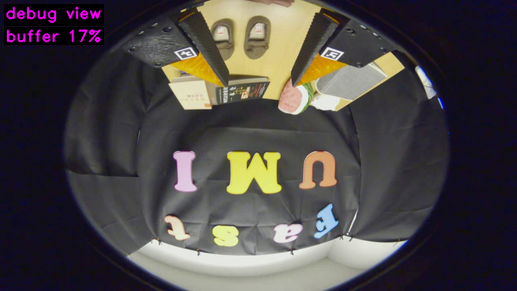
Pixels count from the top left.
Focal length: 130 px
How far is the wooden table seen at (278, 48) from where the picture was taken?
~14.5 in.
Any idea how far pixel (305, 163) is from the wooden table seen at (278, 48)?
~32.8 in.
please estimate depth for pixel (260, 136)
~34.4 in.
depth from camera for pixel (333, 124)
~37.0 in.
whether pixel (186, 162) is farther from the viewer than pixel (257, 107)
No.
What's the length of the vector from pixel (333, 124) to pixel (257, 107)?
~26.0 in.
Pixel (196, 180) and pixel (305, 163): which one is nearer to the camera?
Pixel (196, 180).
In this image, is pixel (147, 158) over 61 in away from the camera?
No.
